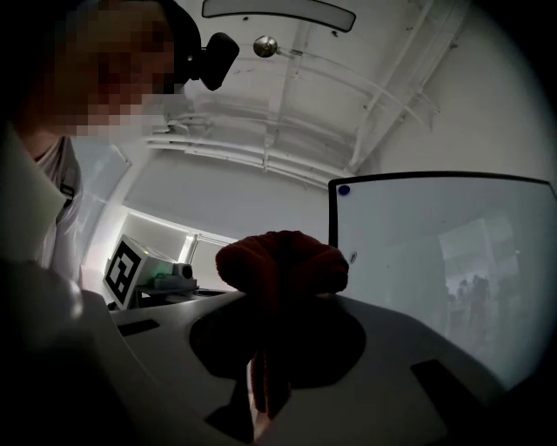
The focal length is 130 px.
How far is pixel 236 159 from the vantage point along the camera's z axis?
5.543 ft

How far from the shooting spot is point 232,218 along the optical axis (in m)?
1.572

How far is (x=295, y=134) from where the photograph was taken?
204.5cm

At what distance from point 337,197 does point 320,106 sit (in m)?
2.057

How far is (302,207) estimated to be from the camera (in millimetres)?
1805

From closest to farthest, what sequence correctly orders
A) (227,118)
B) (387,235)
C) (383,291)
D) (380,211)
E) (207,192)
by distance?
(383,291) < (387,235) < (380,211) < (207,192) < (227,118)

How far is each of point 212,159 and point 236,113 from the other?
934mm

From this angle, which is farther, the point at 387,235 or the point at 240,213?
the point at 240,213

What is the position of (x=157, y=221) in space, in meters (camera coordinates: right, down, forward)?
(-1.737, 0.015, 1.467)

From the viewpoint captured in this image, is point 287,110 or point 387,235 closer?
point 387,235

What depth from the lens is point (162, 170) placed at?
5.482ft

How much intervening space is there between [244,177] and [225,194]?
1.315 feet

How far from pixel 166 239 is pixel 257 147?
5.546 feet

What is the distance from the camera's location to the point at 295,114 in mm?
1739

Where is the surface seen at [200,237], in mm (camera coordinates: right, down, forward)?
(-1028, 218, 1557)

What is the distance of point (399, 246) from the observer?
0.209m

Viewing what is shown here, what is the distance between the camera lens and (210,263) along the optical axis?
1466mm

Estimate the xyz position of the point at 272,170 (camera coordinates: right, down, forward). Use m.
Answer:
(-0.095, -0.701, 1.764)

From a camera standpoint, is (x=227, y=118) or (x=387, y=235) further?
(x=227, y=118)

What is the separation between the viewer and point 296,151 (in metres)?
2.212

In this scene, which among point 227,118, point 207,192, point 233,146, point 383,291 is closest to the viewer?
point 383,291

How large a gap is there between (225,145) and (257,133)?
99.4 centimetres

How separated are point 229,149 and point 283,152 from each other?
756 millimetres
